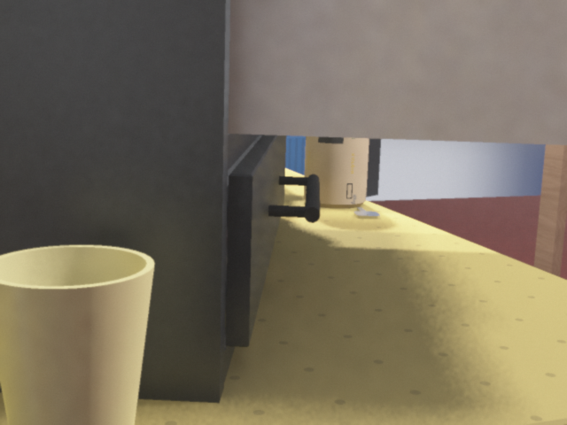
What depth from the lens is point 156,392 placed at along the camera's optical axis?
0.362 meters

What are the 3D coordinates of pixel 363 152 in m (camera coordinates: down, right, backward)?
(-0.070, 0.094, -0.879)

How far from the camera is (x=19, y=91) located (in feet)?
1.108

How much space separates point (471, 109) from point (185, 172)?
140mm

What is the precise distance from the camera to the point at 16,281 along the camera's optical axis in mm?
308

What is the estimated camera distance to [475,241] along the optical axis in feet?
14.454

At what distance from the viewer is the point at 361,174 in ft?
2.897

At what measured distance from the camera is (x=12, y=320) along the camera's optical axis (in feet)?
0.883

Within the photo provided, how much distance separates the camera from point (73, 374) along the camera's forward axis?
0.274 metres

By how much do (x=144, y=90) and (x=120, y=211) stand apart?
0.186 ft

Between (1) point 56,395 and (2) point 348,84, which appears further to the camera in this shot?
(2) point 348,84

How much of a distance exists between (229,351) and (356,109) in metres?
0.148

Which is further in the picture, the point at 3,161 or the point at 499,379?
the point at 499,379

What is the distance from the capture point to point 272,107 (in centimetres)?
36.2

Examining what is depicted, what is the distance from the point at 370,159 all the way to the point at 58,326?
18.404 feet

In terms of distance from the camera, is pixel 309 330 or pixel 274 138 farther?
pixel 274 138

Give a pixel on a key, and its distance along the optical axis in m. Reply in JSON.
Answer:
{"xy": [366, 214], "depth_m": 0.833}

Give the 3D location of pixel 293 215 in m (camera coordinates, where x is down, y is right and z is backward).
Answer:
(0.002, 0.007, -0.510)
